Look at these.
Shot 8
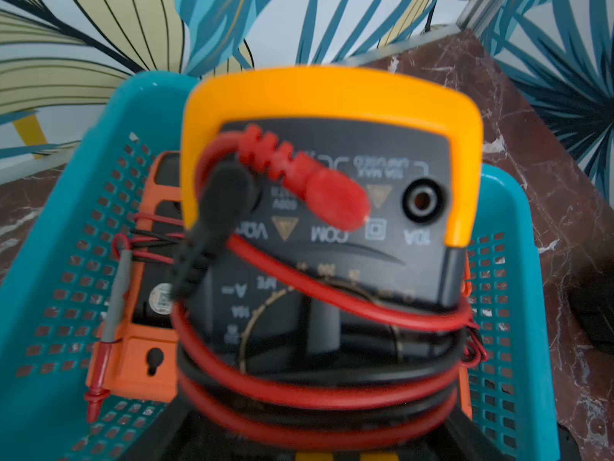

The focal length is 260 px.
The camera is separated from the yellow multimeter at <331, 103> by 5.6 cm.
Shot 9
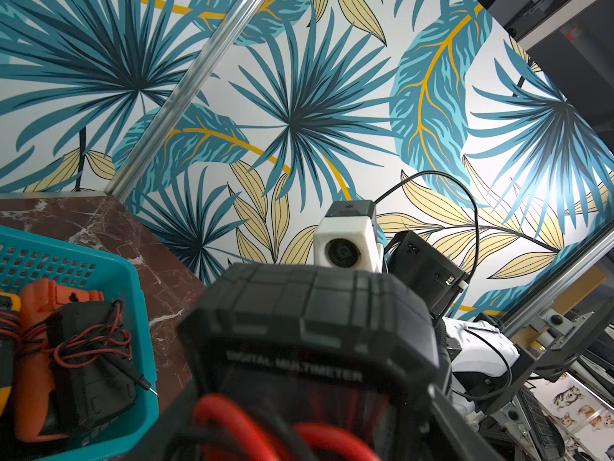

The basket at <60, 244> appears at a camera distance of 35.7 cm.
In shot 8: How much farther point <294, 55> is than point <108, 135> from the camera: 17.7 cm.
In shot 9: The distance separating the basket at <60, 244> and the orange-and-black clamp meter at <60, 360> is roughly 17.8 cm.
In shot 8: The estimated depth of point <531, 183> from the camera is 37.4 cm.
